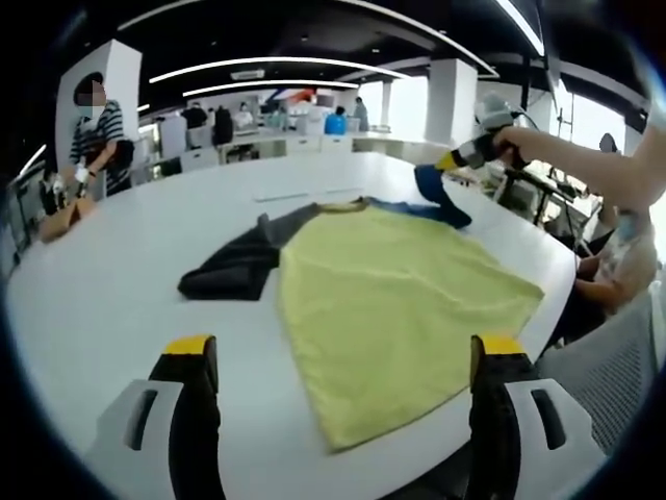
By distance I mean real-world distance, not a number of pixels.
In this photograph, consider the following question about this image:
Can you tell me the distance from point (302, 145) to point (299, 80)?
4.41 metres

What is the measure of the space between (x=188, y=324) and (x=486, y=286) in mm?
418

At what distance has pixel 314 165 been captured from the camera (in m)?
0.84

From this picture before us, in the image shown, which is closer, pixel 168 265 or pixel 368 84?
pixel 168 265

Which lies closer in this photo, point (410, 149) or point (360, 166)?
point (360, 166)

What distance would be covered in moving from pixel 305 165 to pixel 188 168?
188.6 centimetres

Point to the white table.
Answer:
(125, 282)

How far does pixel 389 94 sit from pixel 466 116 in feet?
7.83

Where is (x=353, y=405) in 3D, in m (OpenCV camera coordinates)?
(0.010, 0.139, 0.156)

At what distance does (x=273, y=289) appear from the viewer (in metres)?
0.28

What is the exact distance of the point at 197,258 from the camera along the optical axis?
31.5 centimetres

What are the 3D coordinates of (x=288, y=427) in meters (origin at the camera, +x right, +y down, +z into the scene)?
(-0.045, 0.154, 0.136)

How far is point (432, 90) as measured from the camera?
3241mm

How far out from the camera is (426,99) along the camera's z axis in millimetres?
3755

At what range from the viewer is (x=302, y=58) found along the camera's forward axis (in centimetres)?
341.3

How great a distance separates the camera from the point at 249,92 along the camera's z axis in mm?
4484

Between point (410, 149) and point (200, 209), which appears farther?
point (410, 149)

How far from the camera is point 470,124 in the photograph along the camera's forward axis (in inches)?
127.60
